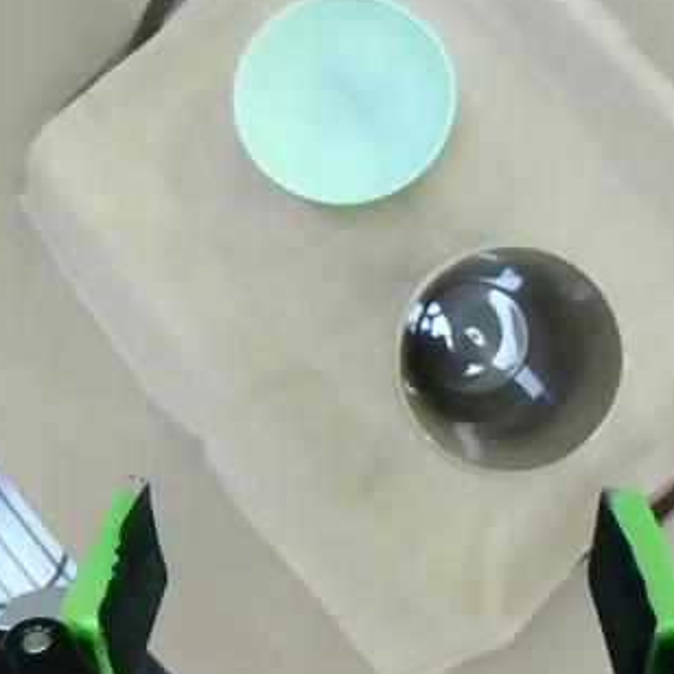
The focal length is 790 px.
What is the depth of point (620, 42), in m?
0.431
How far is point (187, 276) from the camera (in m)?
0.442
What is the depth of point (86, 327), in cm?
45.6
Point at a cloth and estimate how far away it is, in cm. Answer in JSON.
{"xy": [252, 303], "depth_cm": 44.2}
